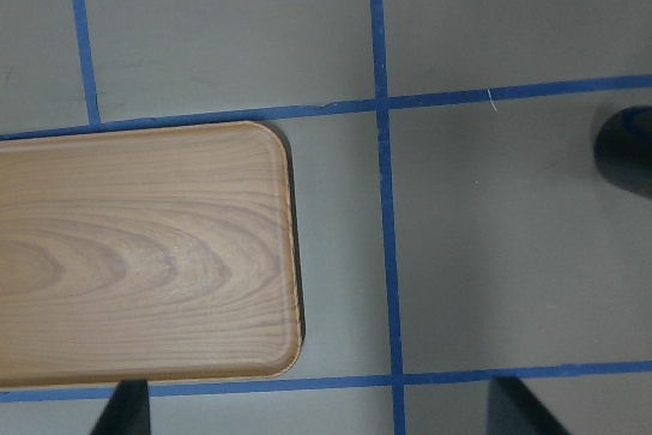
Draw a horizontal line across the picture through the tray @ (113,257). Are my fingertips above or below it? Below.
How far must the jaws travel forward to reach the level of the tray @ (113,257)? 33 centimeters.
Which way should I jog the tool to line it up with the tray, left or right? Left.
